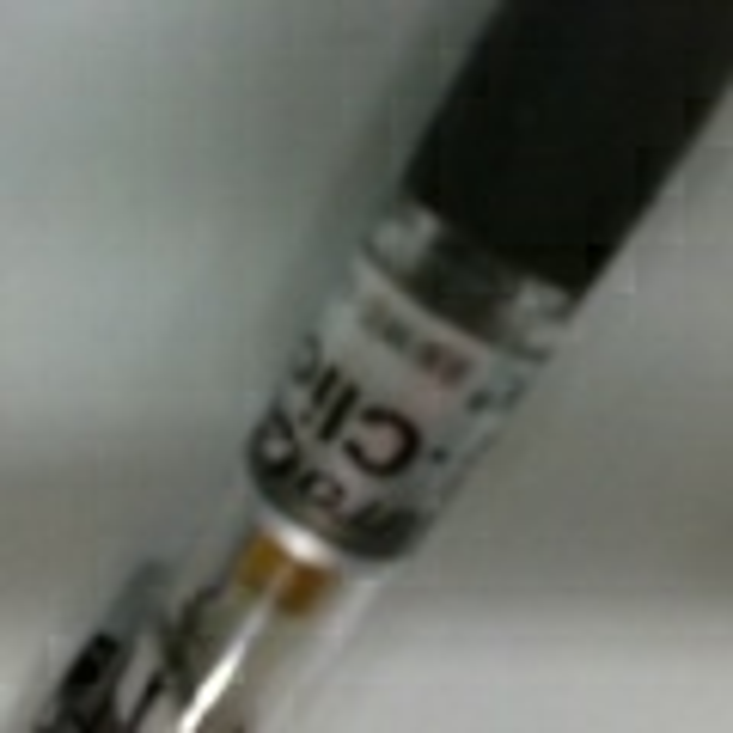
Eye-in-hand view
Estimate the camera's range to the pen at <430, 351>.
4.6 cm
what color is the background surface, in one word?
gray
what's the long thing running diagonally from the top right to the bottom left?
a clear pen with a black grip
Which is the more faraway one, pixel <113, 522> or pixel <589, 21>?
Pixel <113, 522>
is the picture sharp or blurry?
it's quite blurry and looks low resolution.
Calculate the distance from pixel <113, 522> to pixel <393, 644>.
2.2 cm
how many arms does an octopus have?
eight arms
